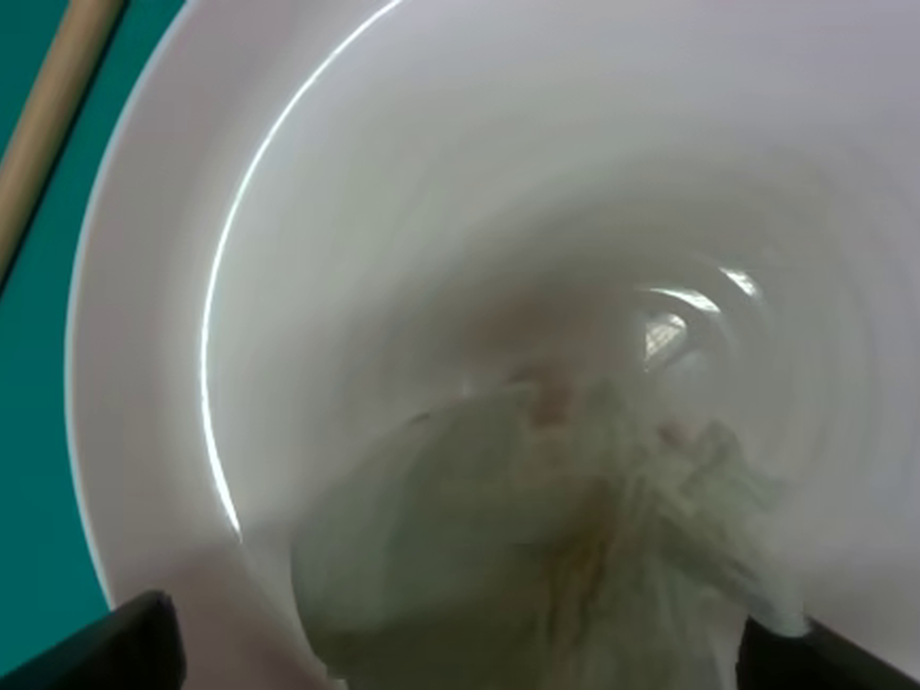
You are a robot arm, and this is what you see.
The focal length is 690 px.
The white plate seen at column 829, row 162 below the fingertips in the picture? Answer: No
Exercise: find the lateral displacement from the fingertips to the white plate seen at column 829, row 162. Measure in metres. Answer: Right 0.062 m
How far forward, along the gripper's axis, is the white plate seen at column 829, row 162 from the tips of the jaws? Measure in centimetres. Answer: Around 4.6 cm
